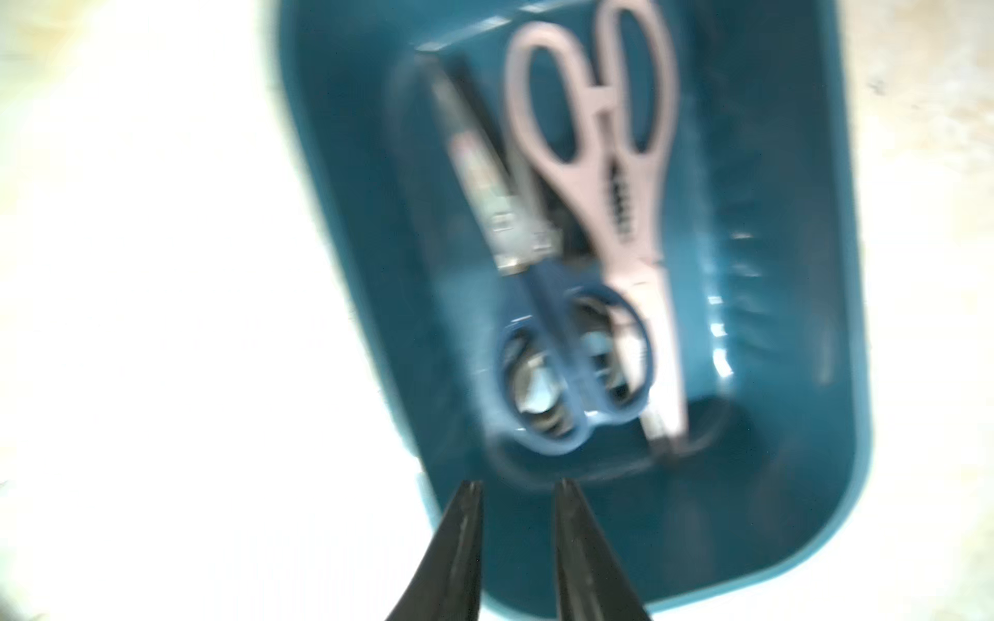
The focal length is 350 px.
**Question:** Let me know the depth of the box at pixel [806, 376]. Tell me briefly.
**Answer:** Roughly 0.143 metres.

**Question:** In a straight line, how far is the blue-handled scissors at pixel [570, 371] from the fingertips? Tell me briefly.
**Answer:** 0.068 metres, roughly.

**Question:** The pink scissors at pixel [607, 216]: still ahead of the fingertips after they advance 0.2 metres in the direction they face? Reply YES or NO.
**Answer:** NO

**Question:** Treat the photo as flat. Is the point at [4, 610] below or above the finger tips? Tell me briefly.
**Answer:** The point at [4, 610] appears below the finger tips in the photo.

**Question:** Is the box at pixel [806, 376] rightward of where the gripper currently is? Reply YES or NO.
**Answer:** YES

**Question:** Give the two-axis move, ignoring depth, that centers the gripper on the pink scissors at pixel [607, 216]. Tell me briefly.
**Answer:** Correction is 0.042 metres right and 0.051 metres up.

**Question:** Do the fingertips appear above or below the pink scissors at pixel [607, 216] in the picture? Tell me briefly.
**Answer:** The fingertips appear below the pink scissors at pixel [607, 216] in the picture.

